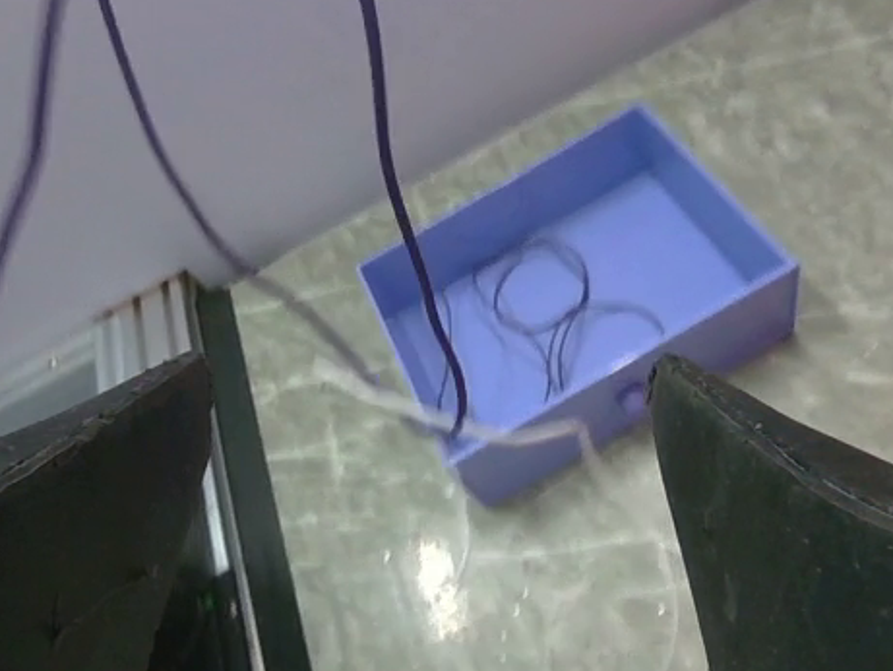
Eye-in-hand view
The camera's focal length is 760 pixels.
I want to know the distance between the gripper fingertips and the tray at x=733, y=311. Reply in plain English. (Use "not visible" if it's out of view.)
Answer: About 31.5 cm from the tray at x=733, y=311.
